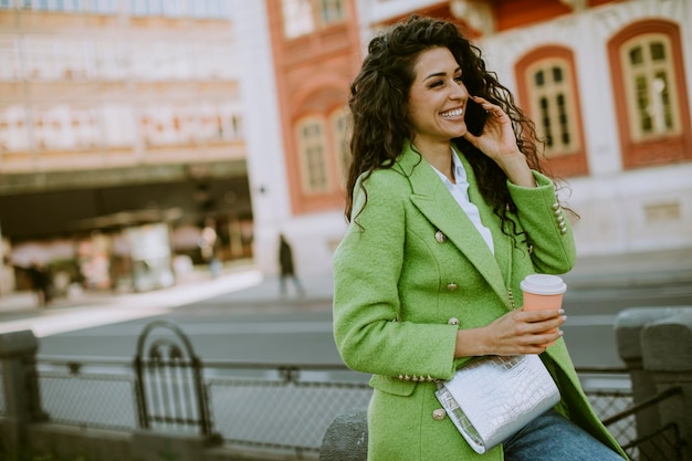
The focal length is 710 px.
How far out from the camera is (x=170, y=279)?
28828 millimetres

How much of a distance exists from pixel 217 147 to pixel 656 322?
35.7 m

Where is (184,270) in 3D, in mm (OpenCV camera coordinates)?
(-7678, 1887, 33688)

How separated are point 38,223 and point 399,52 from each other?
35986 mm

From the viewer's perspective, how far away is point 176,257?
35.6 meters

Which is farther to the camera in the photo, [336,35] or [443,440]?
[336,35]

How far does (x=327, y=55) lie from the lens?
2188 cm

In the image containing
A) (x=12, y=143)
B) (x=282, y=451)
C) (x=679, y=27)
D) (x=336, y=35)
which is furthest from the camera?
(x=12, y=143)

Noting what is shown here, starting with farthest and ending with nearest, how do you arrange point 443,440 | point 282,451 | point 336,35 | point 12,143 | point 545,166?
point 12,143 → point 336,35 → point 282,451 → point 545,166 → point 443,440

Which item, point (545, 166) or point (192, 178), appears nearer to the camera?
point (545, 166)

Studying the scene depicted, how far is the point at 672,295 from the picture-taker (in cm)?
1146

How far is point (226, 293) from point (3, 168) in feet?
55.4

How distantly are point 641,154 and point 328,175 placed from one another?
30.4ft

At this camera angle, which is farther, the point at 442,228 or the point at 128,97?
the point at 128,97

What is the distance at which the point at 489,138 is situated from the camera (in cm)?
227

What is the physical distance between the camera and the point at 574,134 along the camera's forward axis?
18.1 metres

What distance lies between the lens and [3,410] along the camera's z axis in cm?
777

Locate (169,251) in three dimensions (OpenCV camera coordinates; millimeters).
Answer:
(-7227, 861, 29125)

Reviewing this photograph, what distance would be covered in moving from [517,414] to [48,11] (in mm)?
36878

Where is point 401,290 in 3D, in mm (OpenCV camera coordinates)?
(154, 165, 1965)

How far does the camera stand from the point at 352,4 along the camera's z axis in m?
21.2

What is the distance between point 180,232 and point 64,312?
12.6 metres

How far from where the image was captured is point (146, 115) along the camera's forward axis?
35938 mm
